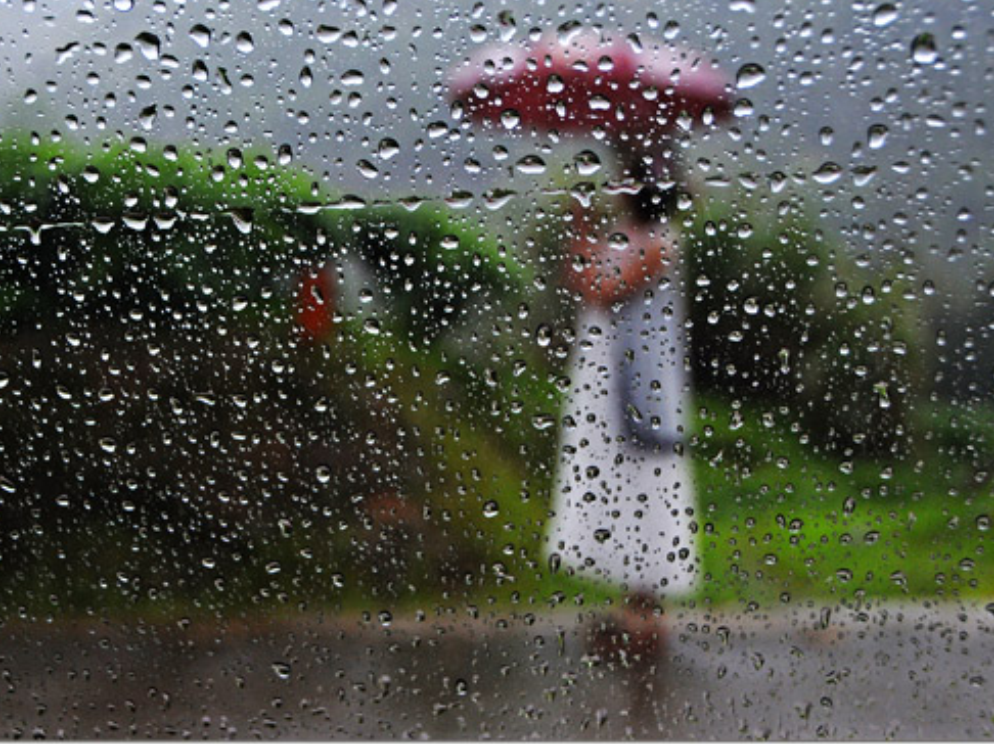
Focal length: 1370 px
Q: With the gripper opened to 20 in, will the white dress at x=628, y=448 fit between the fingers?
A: yes
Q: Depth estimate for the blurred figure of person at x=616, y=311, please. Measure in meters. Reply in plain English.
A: The blurred figure of person at x=616, y=311 appears at a camera distance of 4.311 m.
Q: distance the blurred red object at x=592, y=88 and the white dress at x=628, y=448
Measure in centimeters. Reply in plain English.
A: The real-world distance between the blurred red object at x=592, y=88 and the white dress at x=628, y=448 is approximately 114.1 cm.
